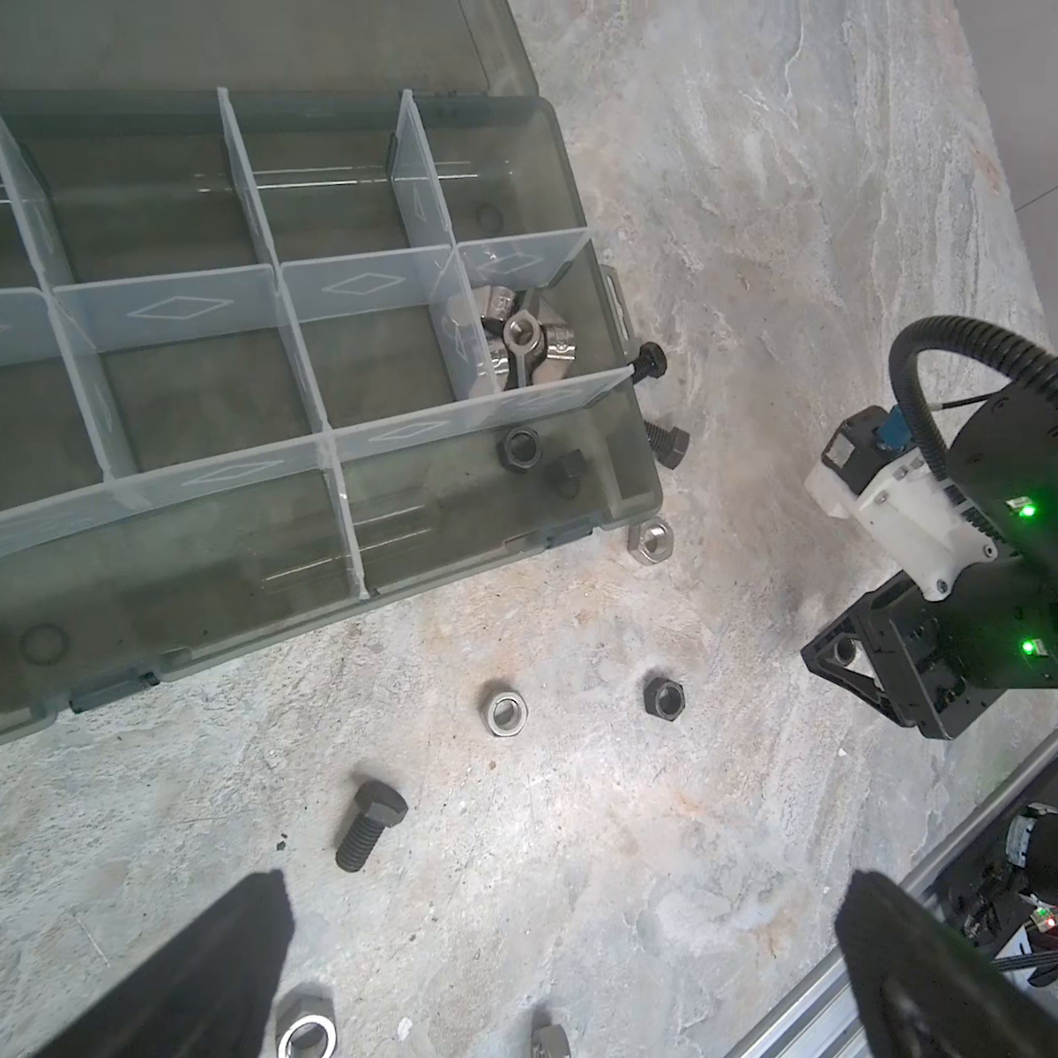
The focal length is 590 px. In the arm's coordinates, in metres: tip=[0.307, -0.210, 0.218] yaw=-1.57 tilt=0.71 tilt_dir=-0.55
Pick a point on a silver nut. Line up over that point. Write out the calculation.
Silver nut: at (644, 545)
Spot straight below the gripper: (379, 729)
Gap right in the image ≈ 0.141 m
Gap up in the image ≈ 0.089 m
Image right, in the arm's axes = (cos(yaw), sin(yaw)) = (cos(-1.57), sin(-1.57)) = (0.001, -1.000)
Image up, in the arm's axes = (-sin(yaw), cos(yaw)) = (1.000, 0.001)
Move = gap right × image right + gap up × image up = 0.141 × (0.001, -1.000) + 0.089 × (1.000, 0.001) = (0.089, -0.141) m
Goal = tip + move = (0.307, -0.210) + (0.089, -0.141) = (0.396, -0.351) m
Length of the move = √(0.089² + (-0.141)²) = 0.167 m
Lined up to begin with (within 0.02 m)? 0.167 ≥ 0.02, so no
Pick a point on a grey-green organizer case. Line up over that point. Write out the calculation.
Grey-green organizer case: at (145, 409)
Spot straight below the gripper: (379, 729)
Gap right in the image ≈ -0.101 m
Gap up in the image ≈ 0.133 m
Image right, in the arm's axes = (cos(yaw), sin(yaw)) = (cos(-1.57), sin(-1.57)) = (0.001, -1.000)
Image up, in the arm's axes = (-sin(yaw), cos(yaw)) = (1.000, 0.001)
Move = gap right × image right + gap up × image up = -0.101 × (0.001, -1.000) + 0.133 × (1.000, 0.001) = (0.133, 0.101) m
Goal = tip + move = (0.307, -0.210) + (0.133, 0.101) = (0.440, -0.109) m
Length of the move = √(0.133² + 0.101²) = 0.167 m
Lined up to begin with (within 0.02 m)? 0.167 ≥ 0.02, so no
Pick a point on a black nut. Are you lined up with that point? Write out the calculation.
Black nut: at (661, 699)
Spot straight below the gripper: (379, 729)
Gap right in the image ≈ 0.158 m
Gap up in the image ≈ 0.006 m
Image right, in the arm's axes = (cos(yaw), sin(yaw)) = (cos(-1.57), sin(-1.57)) = (0.001, -1.000)
Image up, in the arm's axes = (-sin(yaw), cos(yaw)) = (1.000, 0.001)
Move = gap right × image right + gap up × image up = 0.158 × (0.001, -1.000) + 0.006 × (1.000, 0.001) = (0.006, -0.158) m
Goal = tip + move = (0.307, -0.210) + (0.006, -0.158) = (0.313, -0.368) m
Length of the move = √(0.006² + (-0.158)²) = 0.158 m
Lined up (within 0.02 m)? 0.158 ≥ 0.02, so no
